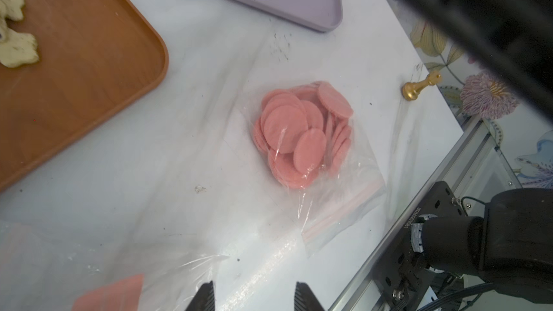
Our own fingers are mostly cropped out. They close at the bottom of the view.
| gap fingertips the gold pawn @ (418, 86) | 39 centimetres. |
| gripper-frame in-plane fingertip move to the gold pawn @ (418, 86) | 25 centimetres to the right, 5 centimetres up. |
